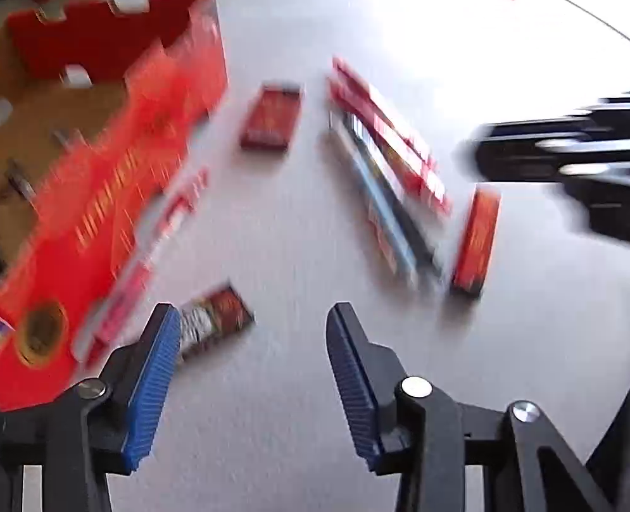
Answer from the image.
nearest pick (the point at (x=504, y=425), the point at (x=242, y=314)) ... the point at (x=504, y=425)
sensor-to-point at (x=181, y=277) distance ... 7.9 inches
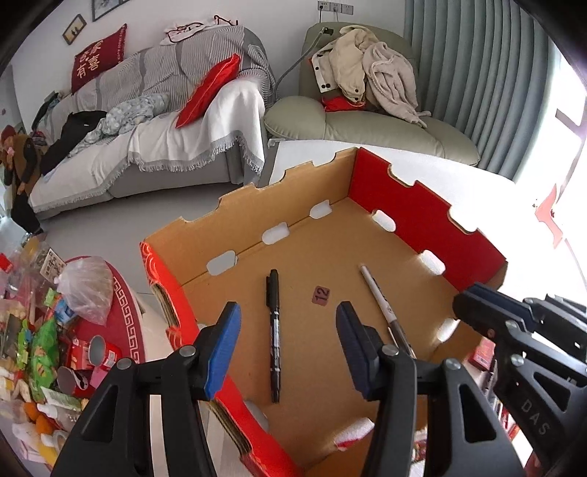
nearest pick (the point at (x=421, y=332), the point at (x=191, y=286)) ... the point at (x=421, y=332)
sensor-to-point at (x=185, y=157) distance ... 32.6 inches
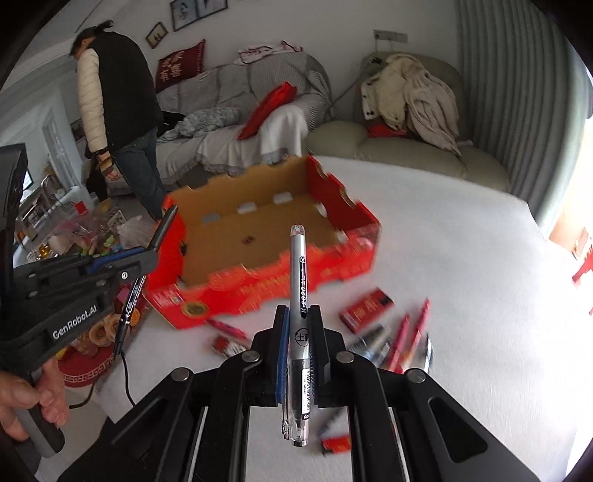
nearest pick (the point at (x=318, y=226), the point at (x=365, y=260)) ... the point at (x=365, y=260)
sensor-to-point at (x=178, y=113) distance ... 61.0 inches
